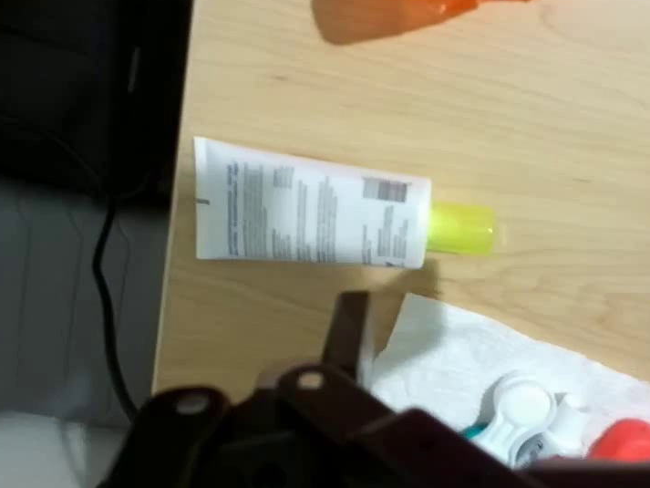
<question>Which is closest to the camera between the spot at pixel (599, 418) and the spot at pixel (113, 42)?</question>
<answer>spot at pixel (599, 418)</answer>
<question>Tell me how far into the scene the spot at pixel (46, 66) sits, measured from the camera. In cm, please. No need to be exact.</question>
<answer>80</answer>
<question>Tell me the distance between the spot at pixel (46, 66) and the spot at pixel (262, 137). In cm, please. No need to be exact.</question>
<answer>60</answer>
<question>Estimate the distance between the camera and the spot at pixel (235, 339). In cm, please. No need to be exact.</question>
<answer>32</answer>
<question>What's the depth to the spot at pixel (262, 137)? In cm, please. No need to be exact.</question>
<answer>29</answer>
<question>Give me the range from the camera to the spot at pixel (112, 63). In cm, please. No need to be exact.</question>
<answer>80</answer>
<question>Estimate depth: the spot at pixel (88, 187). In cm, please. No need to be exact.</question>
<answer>89</answer>
